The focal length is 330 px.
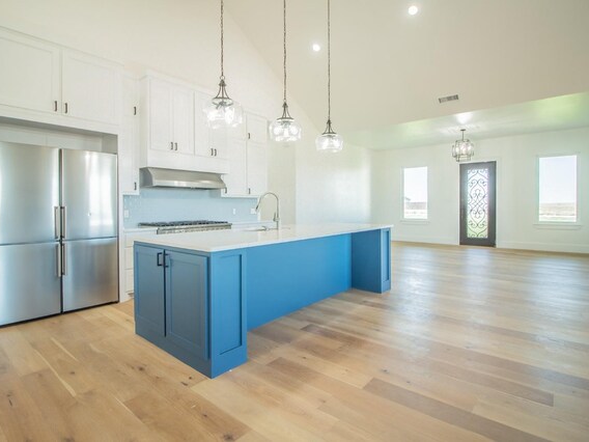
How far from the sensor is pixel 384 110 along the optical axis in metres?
6.45

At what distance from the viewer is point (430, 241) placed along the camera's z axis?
31.9 ft

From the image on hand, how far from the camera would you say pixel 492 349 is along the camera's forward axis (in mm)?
2567

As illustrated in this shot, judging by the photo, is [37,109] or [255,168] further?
[255,168]

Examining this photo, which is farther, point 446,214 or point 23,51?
point 446,214

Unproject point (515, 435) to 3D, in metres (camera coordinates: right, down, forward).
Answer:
(1.06, 1.03, 1.59)

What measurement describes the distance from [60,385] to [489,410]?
2.54 metres

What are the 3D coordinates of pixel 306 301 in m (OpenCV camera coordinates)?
(0.13, 0.88, 3.59)

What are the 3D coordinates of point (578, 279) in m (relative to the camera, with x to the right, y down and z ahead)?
(4.23, 0.88, 4.96)

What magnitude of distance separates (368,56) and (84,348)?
216 inches

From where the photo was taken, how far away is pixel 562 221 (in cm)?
776

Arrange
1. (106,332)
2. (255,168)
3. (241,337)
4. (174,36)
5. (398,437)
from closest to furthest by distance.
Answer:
(398,437), (241,337), (106,332), (174,36), (255,168)

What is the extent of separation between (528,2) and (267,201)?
5154 millimetres

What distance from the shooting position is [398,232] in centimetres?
1036

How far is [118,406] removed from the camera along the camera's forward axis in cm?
183

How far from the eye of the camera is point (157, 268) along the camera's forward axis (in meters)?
2.53

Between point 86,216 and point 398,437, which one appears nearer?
point 398,437

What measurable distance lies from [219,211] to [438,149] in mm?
6990

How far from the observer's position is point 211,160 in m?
4.86

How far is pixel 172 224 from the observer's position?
4.37 m

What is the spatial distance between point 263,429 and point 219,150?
4066 mm

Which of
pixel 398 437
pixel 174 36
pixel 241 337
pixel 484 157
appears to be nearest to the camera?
pixel 398 437

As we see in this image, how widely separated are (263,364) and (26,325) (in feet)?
8.16
